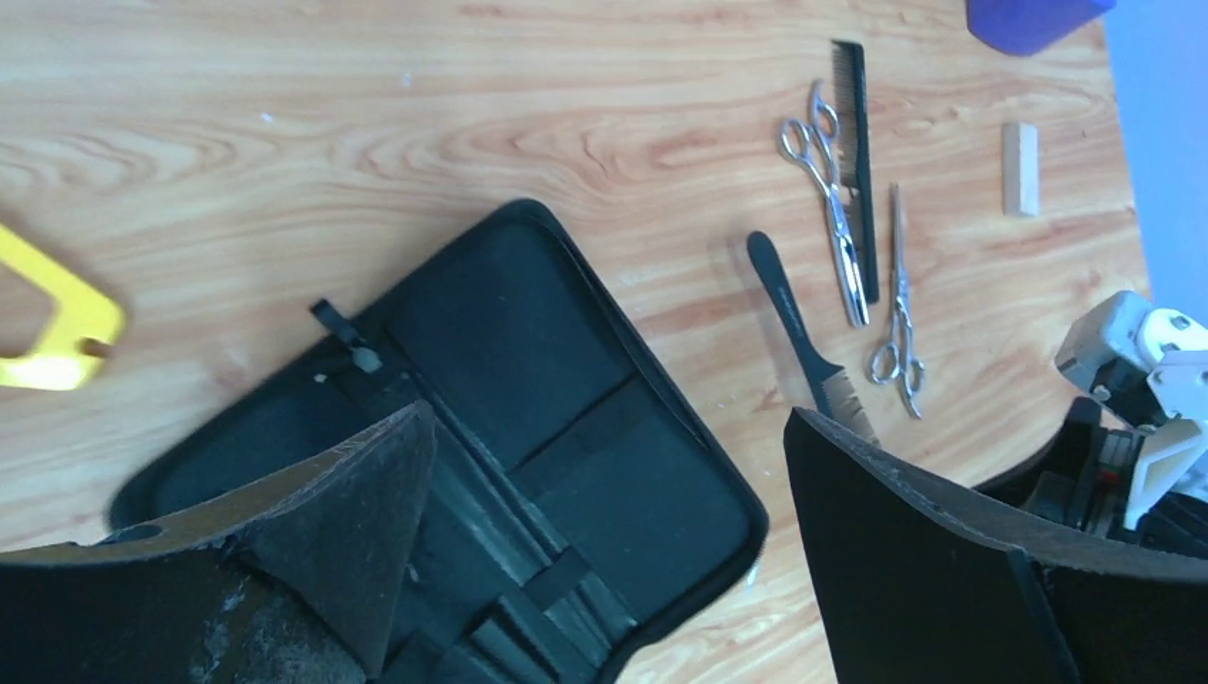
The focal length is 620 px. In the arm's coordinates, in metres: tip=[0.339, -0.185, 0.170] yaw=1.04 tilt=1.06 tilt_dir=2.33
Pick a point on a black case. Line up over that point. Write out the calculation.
Black case: at (593, 527)
Going straight down, the gripper lands at: (461, 413)
Gap right in the image: about 0.067 m
Gap up in the image: about -0.056 m
Image right, in the arm's axes = (cos(yaw), sin(yaw)) = (cos(1.04), sin(1.04)) = (0.506, 0.862)
Image up, in the arm's axes = (-sin(yaw), cos(yaw)) = (-0.862, 0.506)
Move = gap right * image right + gap up * image up = 0.067 * (0.506, 0.862) + (-0.056) * (-0.862, 0.506) = (0.082, 0.029) m
Goal = tip + move = (0.339, -0.185) + (0.082, 0.029) = (0.421, -0.156) m
Length of the move = sqrt(0.082^2 + 0.029^2) = 0.087 m
Lined up before the move (within 0.02 m)? 0.087 >= 0.02, so no
